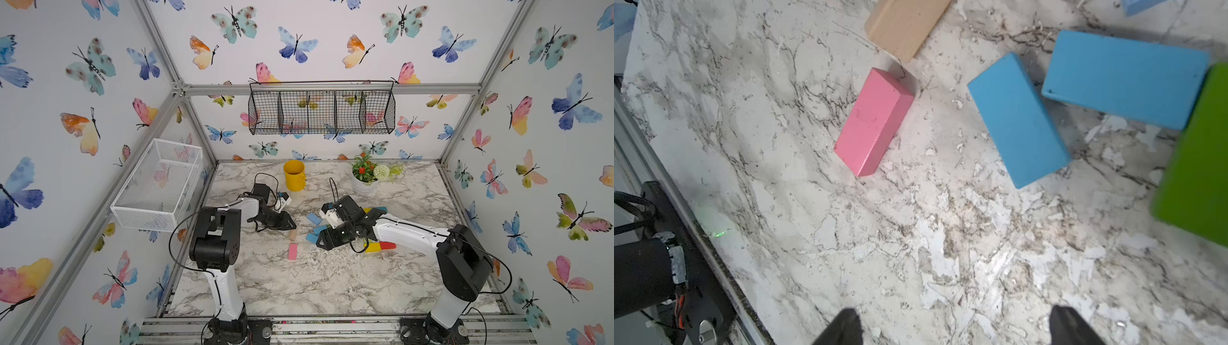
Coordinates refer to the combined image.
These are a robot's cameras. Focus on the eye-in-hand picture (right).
### I need to point straight at the pink block at 875,121. How much left/right, how much up/down?
left by 47 millimeters, up by 18 millimeters

### How far past the fingertips, in the pointing direction, is the pink block at 875,121?
117 millimeters

